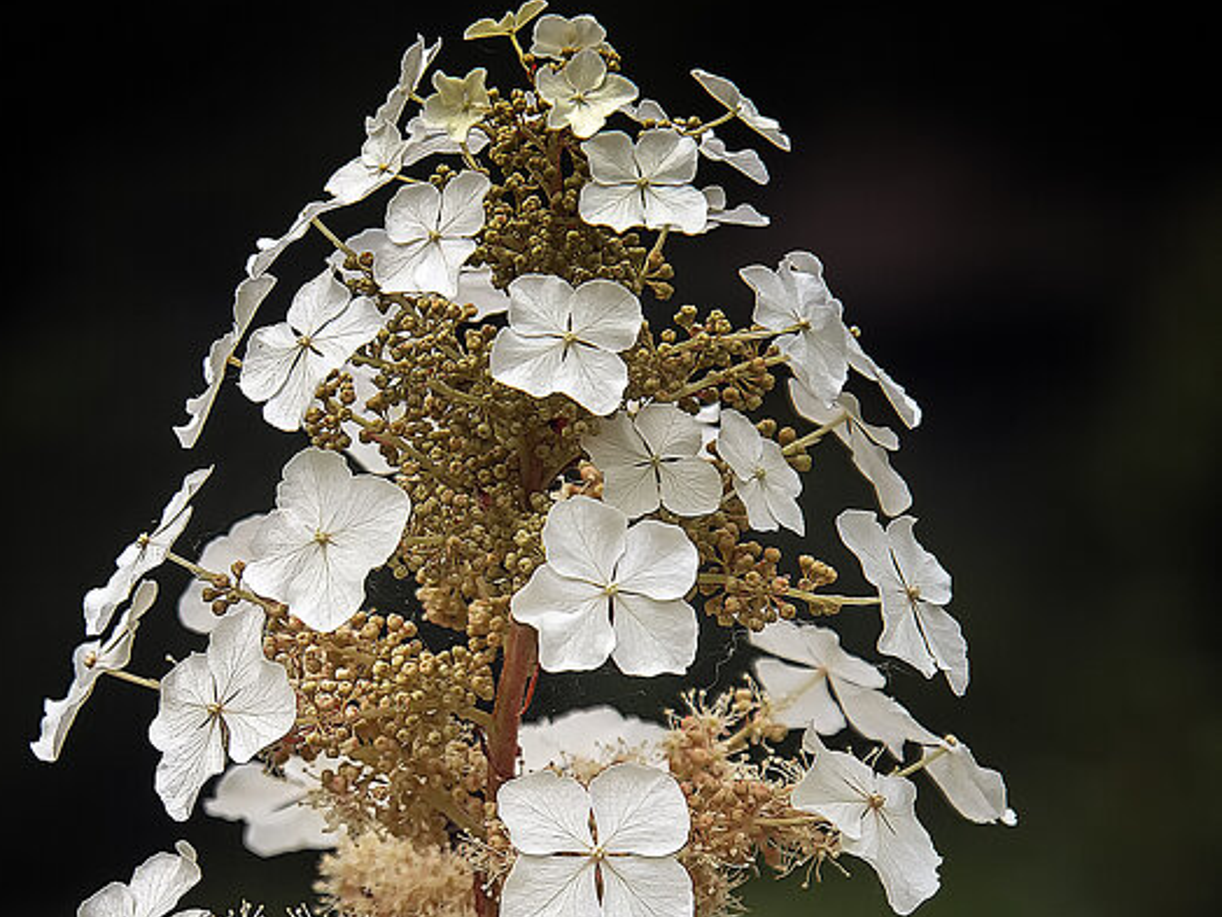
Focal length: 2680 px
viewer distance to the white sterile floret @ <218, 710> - 42 centimetres
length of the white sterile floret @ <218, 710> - 3 centimetres
